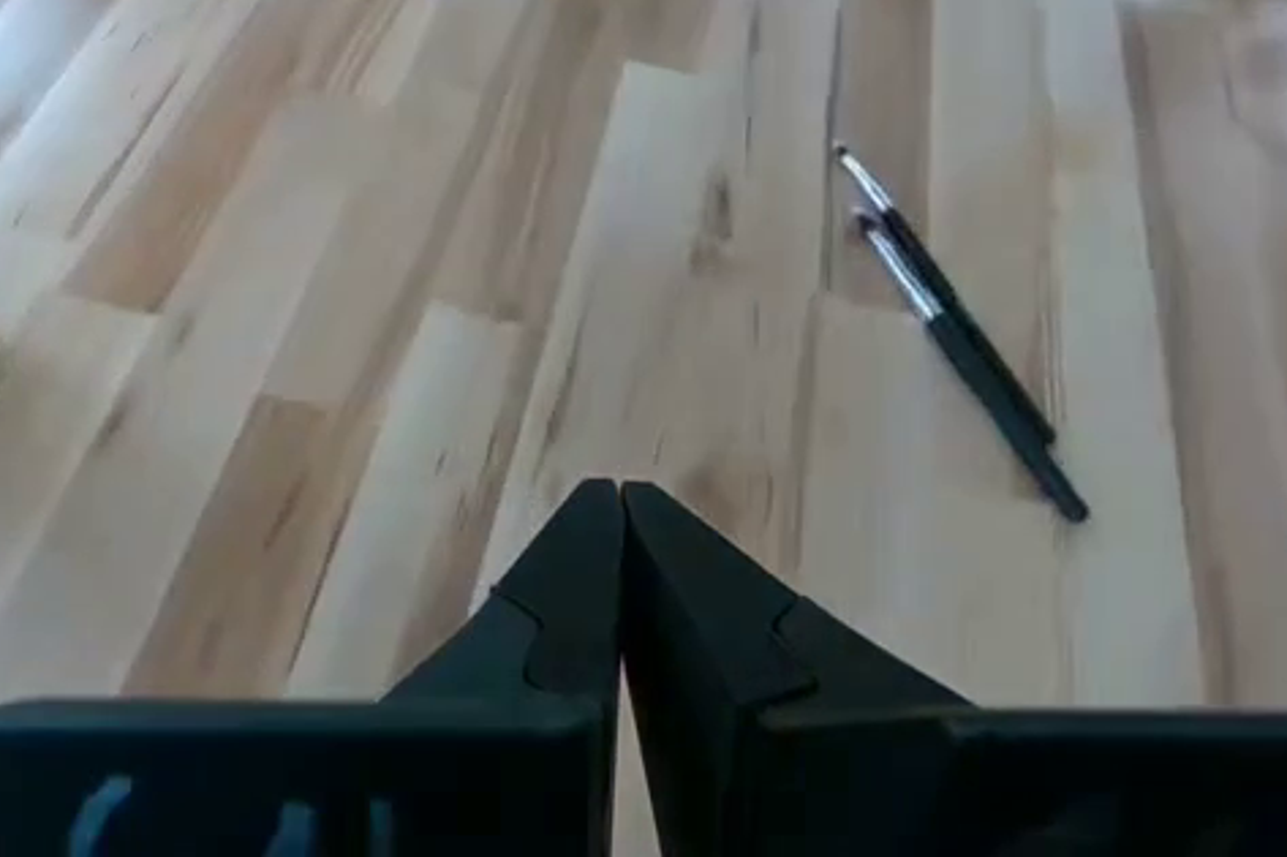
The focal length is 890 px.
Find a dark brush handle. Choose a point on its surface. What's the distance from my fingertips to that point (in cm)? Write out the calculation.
Where the fingertips would meet: at (633, 529), depth ≈ 11.0 cm
Dark brush handle: at (945, 330), depth ≈ 31.8 cm
Forward = object depth - fingertip depth = 31.8 - 11.0 = 20.8 cm
Right of the fingertips ≈ 13.2 cm
Down from the fingertips ≈ -3.5 cm
Straight-line distance = √(forward² + right² + down²) = √(20.8² + 13.2² + (-3.5)²) = 24.9 cm
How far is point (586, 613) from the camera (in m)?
0.071
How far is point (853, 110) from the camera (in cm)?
37.6
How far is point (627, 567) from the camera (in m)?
0.084
